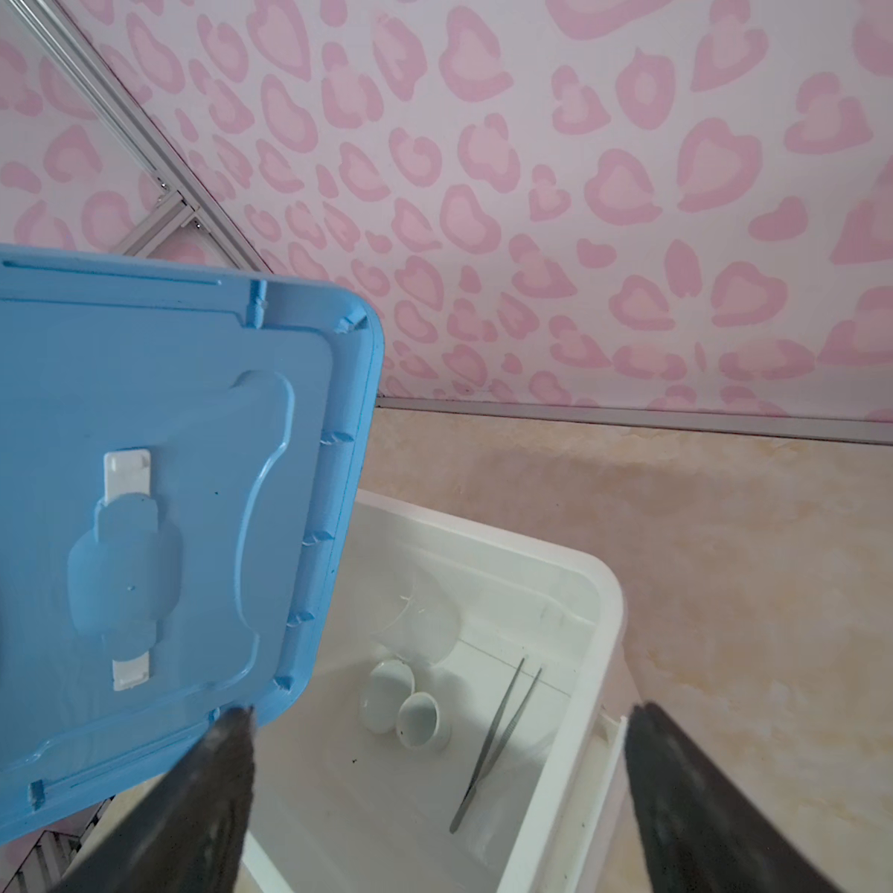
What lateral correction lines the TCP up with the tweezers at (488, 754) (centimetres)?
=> right 4.7 cm
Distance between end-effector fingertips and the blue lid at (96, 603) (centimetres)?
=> 21.8 cm
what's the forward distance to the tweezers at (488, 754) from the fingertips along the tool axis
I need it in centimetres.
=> 21.0 cm
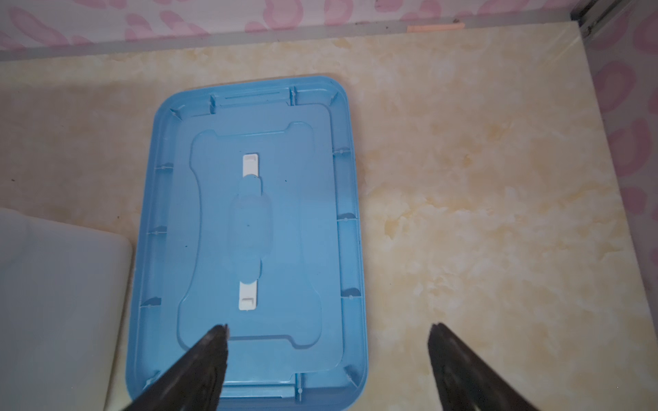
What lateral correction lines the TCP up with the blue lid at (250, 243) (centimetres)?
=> left 8.3 cm
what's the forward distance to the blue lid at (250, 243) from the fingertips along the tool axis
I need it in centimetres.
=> 15.2 cm
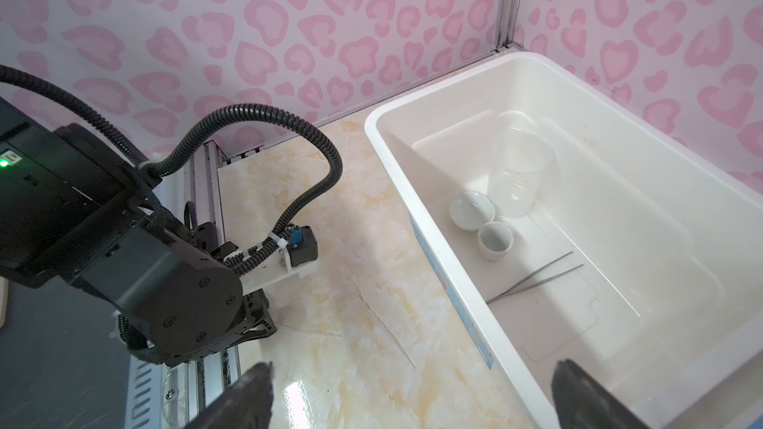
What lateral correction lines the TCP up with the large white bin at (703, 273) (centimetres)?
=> right 26.5 cm
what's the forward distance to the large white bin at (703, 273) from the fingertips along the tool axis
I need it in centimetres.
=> 14.5 cm
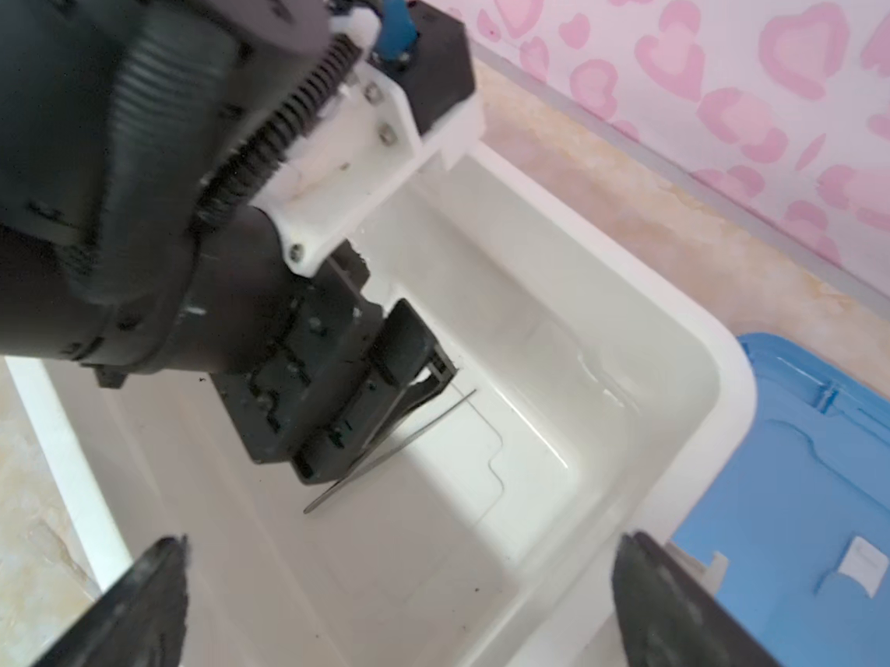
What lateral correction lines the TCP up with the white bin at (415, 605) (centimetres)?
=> right 1.3 cm
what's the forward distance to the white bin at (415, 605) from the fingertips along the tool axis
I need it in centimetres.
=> 13.2 cm
